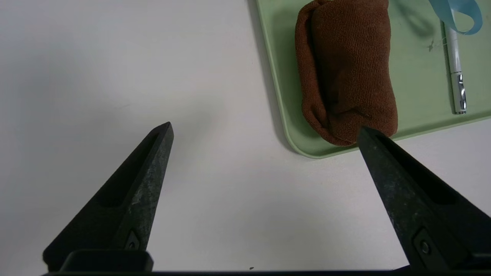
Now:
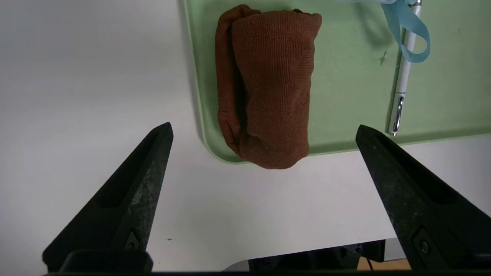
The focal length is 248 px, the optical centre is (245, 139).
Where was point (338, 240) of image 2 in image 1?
hidden
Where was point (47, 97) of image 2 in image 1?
[128, 111]
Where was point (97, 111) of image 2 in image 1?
[176, 120]
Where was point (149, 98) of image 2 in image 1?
[227, 102]
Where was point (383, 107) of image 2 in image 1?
[443, 89]
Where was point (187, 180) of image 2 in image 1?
[268, 188]
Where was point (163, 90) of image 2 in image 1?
[240, 93]
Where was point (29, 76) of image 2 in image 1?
[114, 91]
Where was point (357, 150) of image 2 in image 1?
[434, 132]
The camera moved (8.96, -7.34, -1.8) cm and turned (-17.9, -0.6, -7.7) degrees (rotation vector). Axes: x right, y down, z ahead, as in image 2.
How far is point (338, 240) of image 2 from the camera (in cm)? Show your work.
Same point in image 1: hidden, so can't triangulate
Depth by eye ≈ 32.4 cm
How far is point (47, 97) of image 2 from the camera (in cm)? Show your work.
Same point in image 1: (128, 111)
Lens distortion: small
Corrected for the turn = (128, 111) rotated by (17.9, 0.6, 7.7) degrees = (130, 10)
Shift in y = 10 - 97 = -87 px
Pixels from centre = 10 - 139 = -129 px
Depth = (focal length · move down - pixels from centre · move ahead) / shift = (248 · (-7.34) - (-129) · (-1.8)) / (-87) = (-1820.32 - 232.2) / (-87) = -2052.52 / (-87) = 23.6 cm
